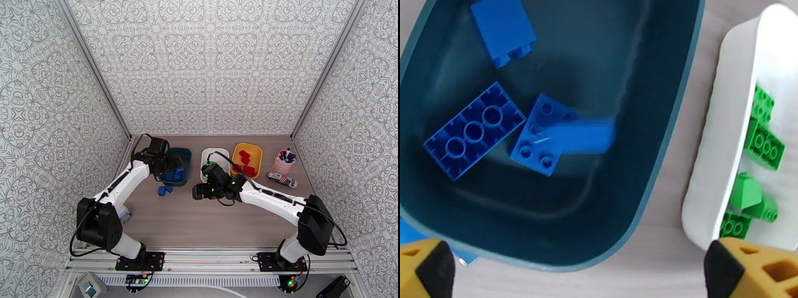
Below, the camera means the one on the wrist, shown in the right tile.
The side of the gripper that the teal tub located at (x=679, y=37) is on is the right.
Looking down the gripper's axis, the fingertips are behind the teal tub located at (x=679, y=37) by 6 inches.
